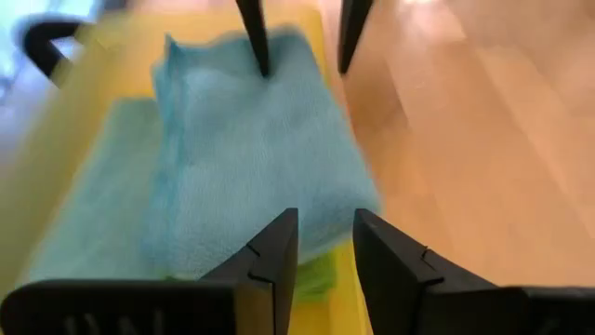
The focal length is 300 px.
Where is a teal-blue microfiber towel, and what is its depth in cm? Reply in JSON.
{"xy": [258, 157], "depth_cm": 15.0}
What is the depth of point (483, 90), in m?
0.277
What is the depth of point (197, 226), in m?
0.132
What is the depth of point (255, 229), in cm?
12.9
